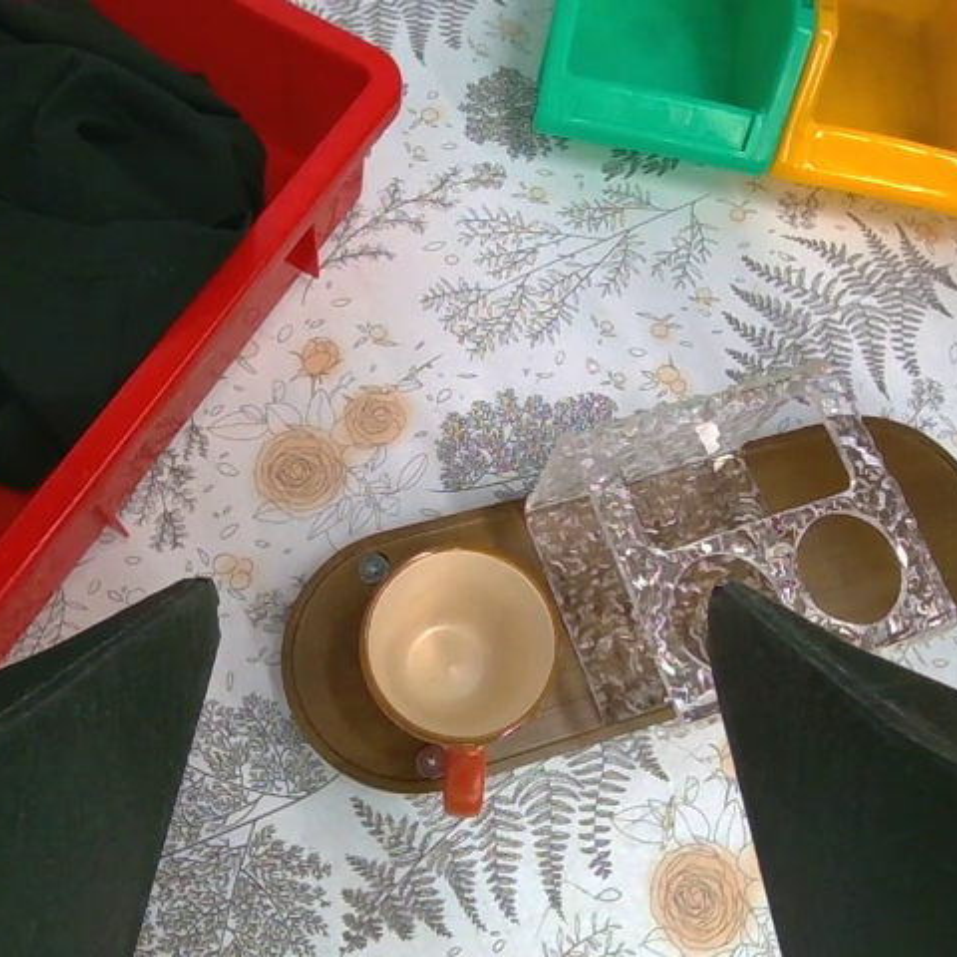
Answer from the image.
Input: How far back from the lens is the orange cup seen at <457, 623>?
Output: 28.0 cm.
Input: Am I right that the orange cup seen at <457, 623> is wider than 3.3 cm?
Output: Yes.
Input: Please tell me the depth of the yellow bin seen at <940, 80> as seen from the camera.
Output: 48.2 cm.
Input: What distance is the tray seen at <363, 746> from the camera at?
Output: 31.0 cm.
